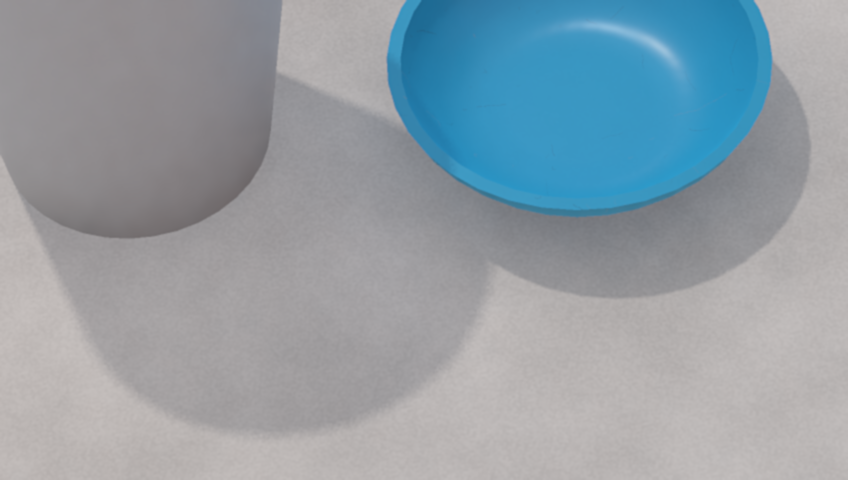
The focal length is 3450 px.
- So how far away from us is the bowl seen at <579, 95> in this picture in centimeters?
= 75.0
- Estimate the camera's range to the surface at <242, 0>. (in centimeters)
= 68.3
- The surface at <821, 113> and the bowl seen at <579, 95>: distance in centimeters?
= 5.3
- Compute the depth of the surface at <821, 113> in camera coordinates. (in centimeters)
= 75.0
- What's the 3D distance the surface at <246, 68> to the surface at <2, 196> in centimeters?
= 7.2
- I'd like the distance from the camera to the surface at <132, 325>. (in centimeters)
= 72.2
